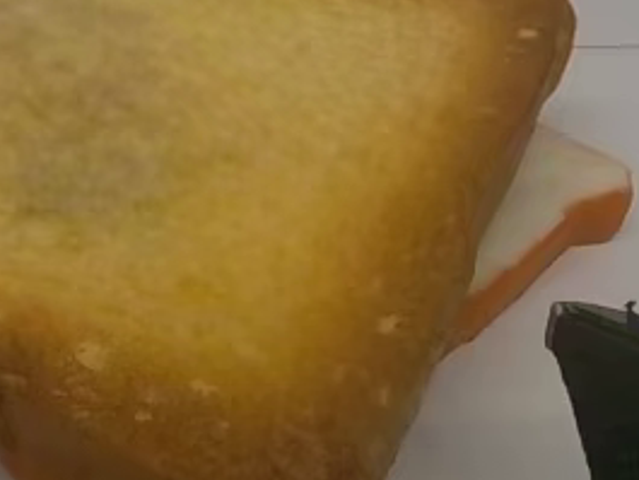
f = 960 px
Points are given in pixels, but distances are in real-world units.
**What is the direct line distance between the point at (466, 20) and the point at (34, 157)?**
6.9 cm

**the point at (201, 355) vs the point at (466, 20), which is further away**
the point at (466, 20)

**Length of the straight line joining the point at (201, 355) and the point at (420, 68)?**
6.1 cm

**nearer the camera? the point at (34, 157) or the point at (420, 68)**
the point at (34, 157)

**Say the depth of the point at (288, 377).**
9.7 cm

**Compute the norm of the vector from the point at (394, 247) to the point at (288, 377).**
2.4 cm

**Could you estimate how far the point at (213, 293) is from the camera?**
10.4 cm

